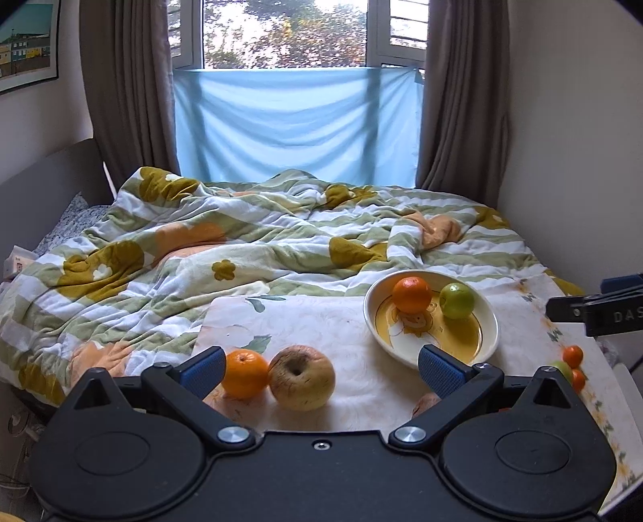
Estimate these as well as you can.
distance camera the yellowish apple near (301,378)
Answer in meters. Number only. 0.276
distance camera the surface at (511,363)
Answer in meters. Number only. 0.341
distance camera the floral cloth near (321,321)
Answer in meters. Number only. 0.413
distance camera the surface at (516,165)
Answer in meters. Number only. 1.094
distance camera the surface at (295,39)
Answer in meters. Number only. 1.096
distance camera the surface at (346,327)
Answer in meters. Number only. 0.403
